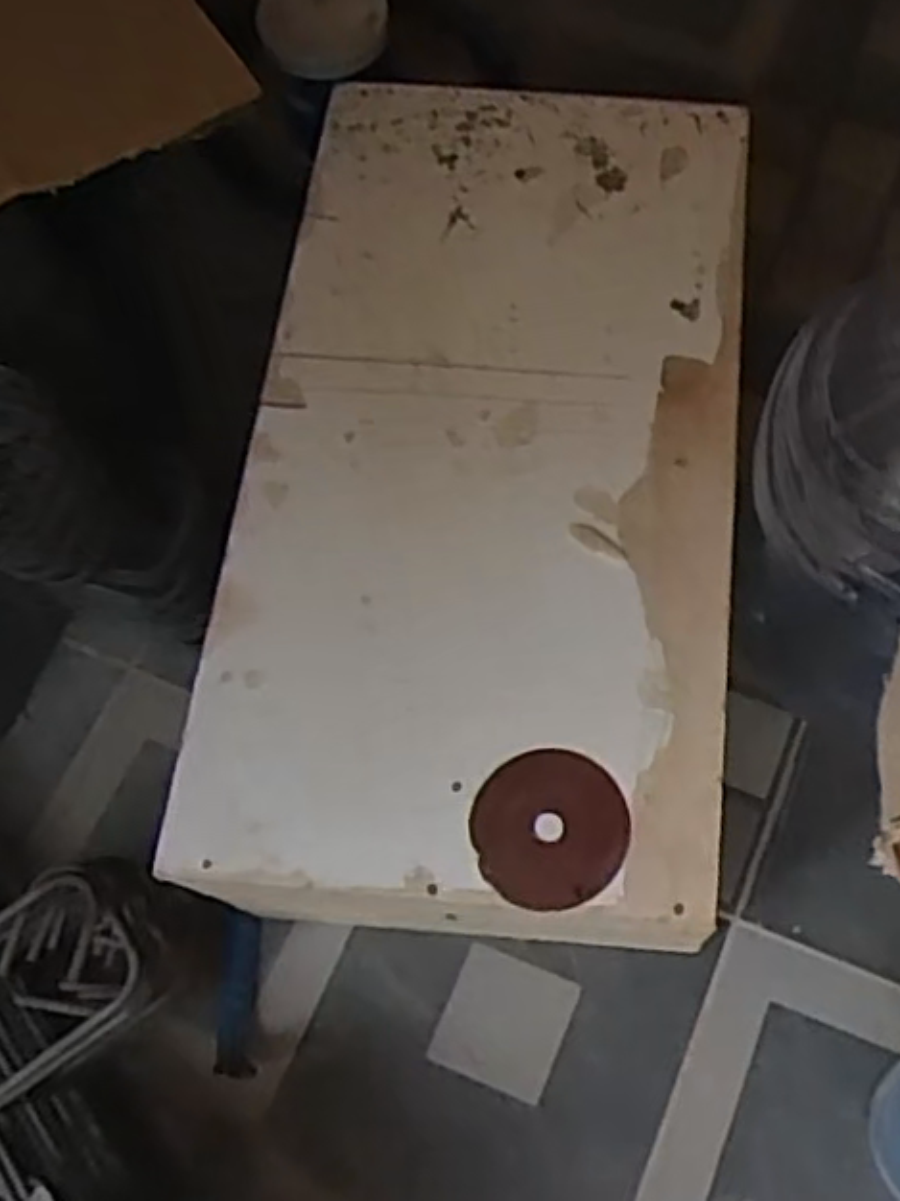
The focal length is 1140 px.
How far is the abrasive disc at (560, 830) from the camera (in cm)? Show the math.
Edge pixels: (546, 748), (546, 913)
Physical span ≈ 9.4 cm
Apparent span = 913 − 748 = 165 px
Distance = focal length × physical span / apparent span = 1140 × 9.4 / 165 = 64.9 cm
